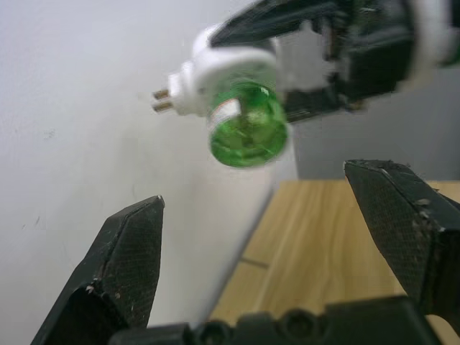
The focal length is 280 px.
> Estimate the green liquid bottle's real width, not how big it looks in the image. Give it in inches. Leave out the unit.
1.6
